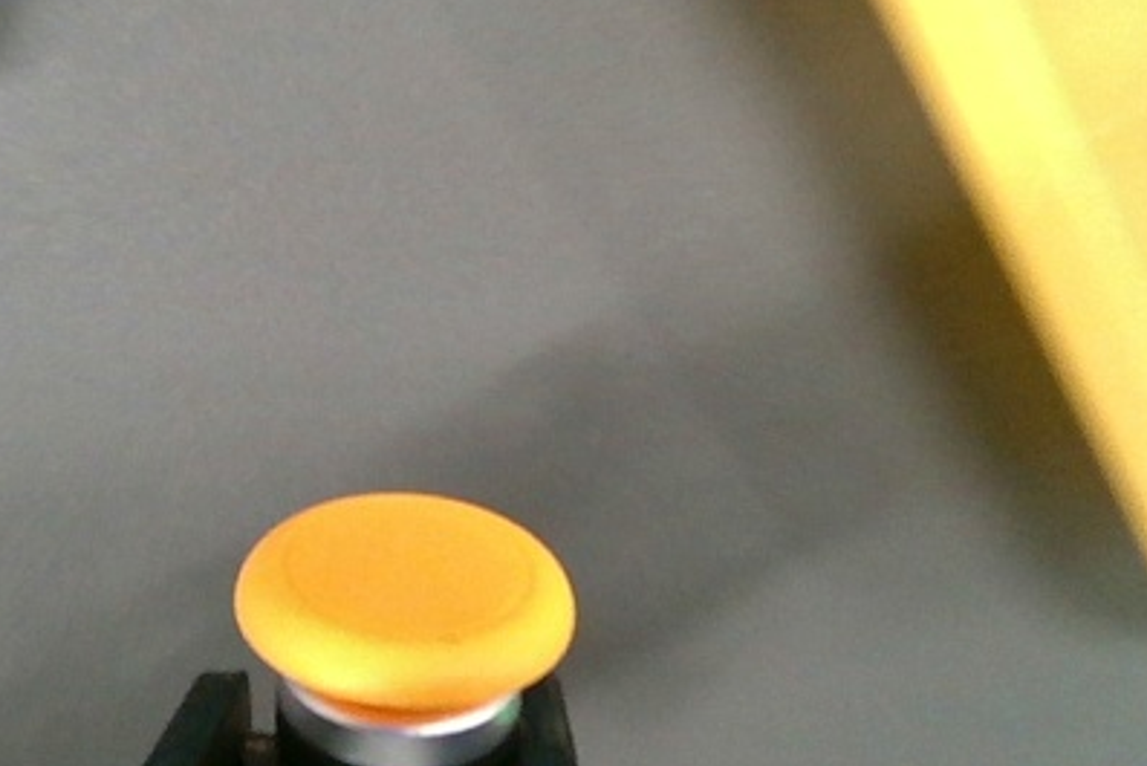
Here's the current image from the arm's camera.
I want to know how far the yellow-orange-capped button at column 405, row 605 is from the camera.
Close to 130 millimeters.
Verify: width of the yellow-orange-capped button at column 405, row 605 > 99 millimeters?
No
